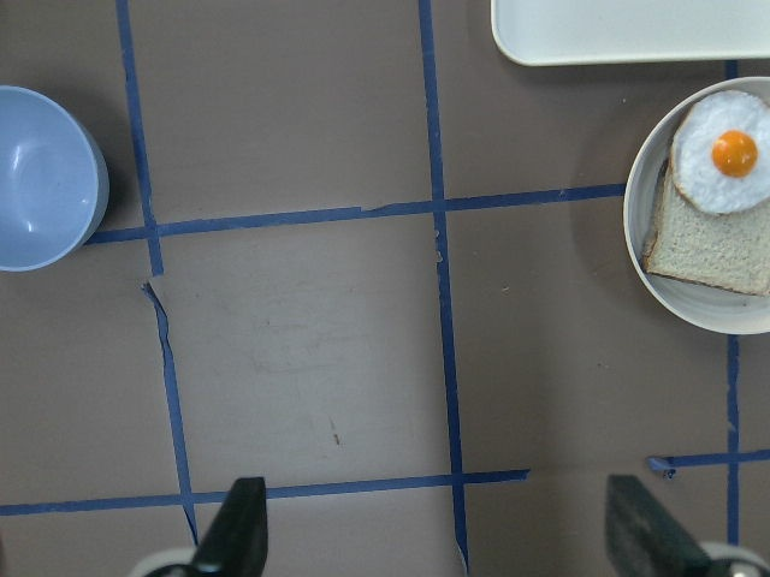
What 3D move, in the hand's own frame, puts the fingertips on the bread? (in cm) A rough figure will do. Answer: right by 25, up by 6, forward by 29
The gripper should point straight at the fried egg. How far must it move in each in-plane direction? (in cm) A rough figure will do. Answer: right by 24, up by 13
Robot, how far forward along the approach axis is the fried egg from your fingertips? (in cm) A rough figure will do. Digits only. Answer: 28
